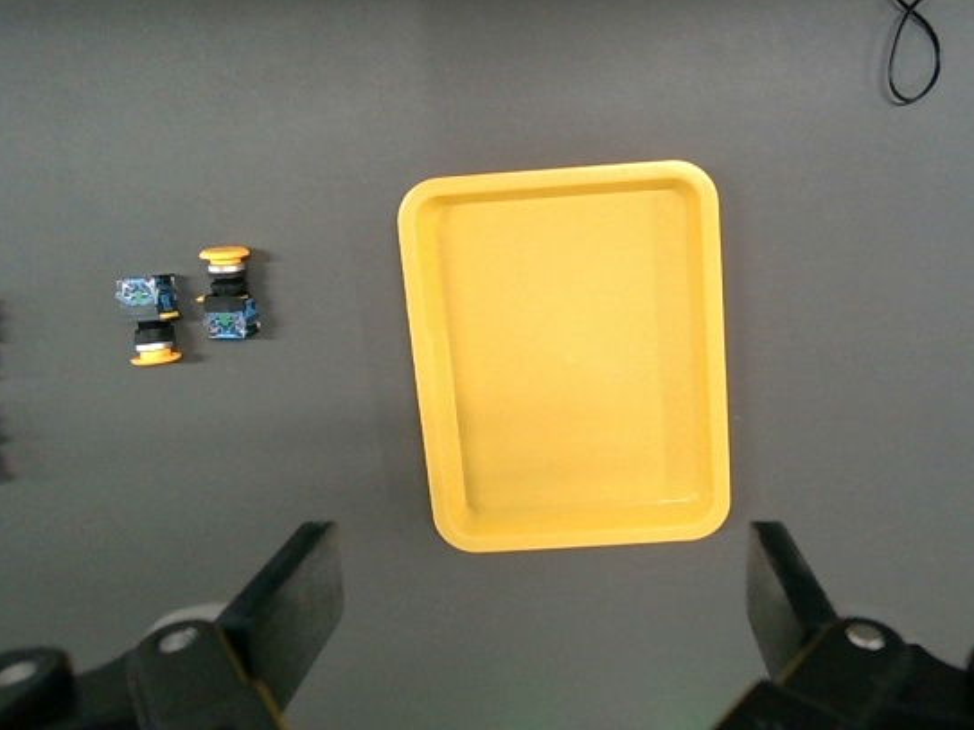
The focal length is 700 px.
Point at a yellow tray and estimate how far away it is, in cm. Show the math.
Location: (566, 353)
Edges: (556, 169), (578, 547)
Apparent span = √((578 − 556)² + (547 − 169)²) = 379 px
Real span ≈ 33.8 cm
Distance = focal length × real span / apparent span = 700 × 33.8 / 379 = 62.4 cm
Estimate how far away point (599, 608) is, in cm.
66.6
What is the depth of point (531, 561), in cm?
66.1
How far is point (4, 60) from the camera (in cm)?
59.8
